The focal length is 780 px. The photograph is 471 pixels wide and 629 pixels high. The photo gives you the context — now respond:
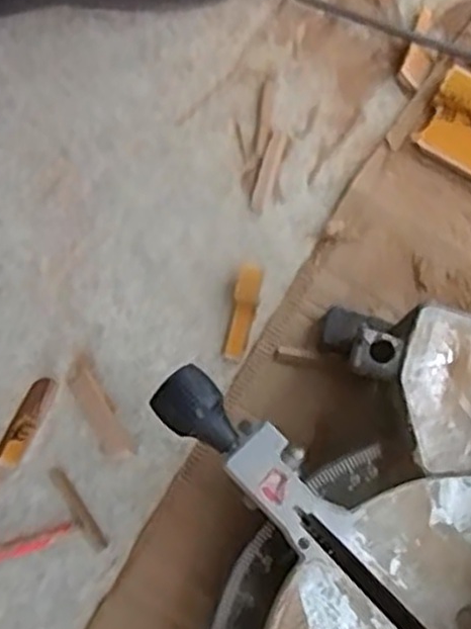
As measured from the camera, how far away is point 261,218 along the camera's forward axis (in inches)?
23.82

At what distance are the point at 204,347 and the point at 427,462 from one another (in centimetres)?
18.4

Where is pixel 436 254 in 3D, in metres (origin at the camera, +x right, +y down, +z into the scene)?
(0.150, -0.044, 0.591)

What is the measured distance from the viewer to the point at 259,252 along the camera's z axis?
1.945 ft

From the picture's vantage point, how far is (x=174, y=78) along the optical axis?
0.635 metres

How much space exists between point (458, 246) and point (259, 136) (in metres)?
0.173

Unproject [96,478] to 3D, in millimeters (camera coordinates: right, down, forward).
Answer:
(-97, 115, 542)

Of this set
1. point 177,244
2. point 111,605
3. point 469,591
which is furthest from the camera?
point 177,244

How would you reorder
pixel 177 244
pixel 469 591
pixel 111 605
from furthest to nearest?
pixel 177 244, pixel 111 605, pixel 469 591

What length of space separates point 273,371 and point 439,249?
0.156 meters

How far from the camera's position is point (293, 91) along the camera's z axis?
0.637 m

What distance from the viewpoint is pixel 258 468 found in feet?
1.527

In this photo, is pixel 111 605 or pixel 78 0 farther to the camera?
pixel 78 0

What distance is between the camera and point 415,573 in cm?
44.7

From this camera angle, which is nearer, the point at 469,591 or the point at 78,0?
the point at 469,591

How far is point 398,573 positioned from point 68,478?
0.235 metres

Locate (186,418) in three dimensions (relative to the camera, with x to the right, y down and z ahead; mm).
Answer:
(-29, 63, 468)

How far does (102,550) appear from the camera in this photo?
0.525 m

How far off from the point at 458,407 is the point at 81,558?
0.270 m

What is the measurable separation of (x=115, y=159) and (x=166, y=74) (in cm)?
7.9

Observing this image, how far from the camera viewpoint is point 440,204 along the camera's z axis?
23.79 inches

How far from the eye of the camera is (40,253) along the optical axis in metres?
0.590
